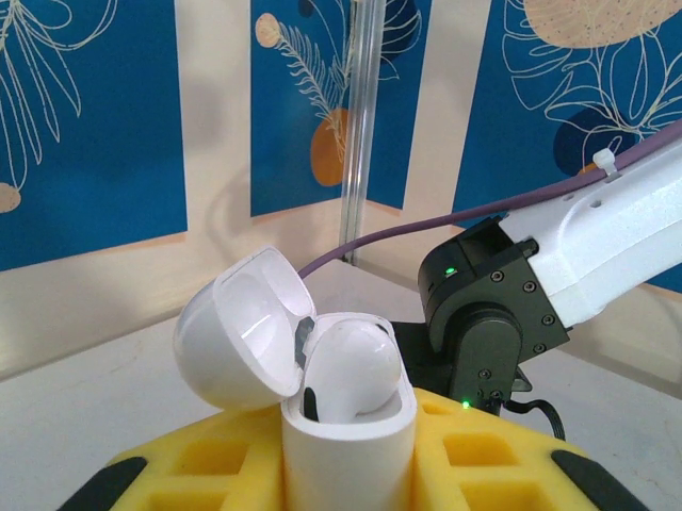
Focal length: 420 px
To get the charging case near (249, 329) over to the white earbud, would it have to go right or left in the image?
right
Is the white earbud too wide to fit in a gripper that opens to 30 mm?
no
